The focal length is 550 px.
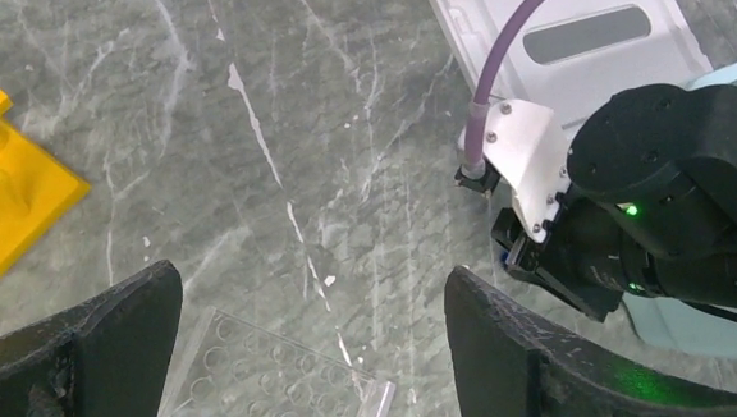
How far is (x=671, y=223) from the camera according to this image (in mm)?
240

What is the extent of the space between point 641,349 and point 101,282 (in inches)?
17.27

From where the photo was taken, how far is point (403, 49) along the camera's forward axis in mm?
469

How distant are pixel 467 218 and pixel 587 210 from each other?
0.136 m

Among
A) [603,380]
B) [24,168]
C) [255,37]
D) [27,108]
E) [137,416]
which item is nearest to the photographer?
[603,380]

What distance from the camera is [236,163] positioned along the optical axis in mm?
391

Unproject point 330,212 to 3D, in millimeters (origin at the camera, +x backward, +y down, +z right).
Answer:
(-410, 3, -29)

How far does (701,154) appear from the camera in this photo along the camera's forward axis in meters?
0.214

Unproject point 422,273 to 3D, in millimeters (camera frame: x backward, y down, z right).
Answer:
(-427, 49, 41)

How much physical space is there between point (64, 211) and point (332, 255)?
7.13 inches

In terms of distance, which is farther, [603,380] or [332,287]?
[332,287]

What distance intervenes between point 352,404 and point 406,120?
0.223m

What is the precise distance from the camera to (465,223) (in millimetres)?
452

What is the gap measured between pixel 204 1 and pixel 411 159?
201 mm

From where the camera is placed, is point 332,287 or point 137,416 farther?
point 332,287

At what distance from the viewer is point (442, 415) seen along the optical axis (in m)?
0.407

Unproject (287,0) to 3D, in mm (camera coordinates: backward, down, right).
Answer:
(-438, -166, -66)

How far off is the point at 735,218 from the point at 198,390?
0.997 ft

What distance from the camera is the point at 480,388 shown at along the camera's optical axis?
114 mm

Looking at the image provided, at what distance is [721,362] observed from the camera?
521 mm

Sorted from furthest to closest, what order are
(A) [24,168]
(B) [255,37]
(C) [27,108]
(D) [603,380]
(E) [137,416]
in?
(B) [255,37], (C) [27,108], (A) [24,168], (E) [137,416], (D) [603,380]

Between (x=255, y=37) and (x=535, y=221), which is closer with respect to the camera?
(x=535, y=221)

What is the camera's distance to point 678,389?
73mm
